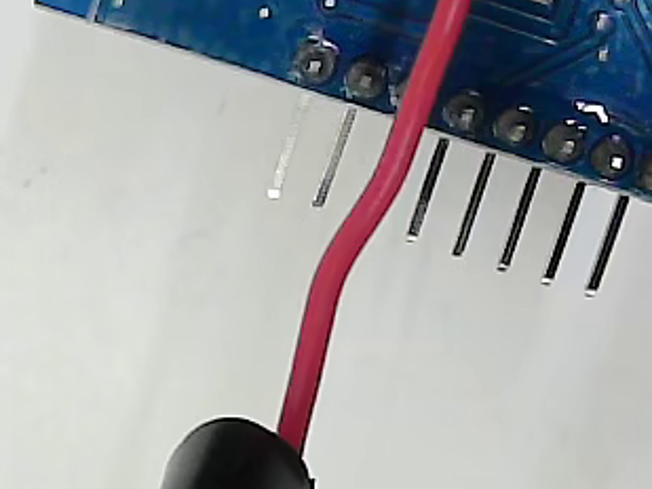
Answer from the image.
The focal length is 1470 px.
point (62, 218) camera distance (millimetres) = 233
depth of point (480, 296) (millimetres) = 234
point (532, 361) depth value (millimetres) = 235
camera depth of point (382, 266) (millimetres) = 233
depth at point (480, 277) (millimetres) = 233
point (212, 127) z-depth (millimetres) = 230
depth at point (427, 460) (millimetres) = 239
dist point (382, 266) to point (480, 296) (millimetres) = 16
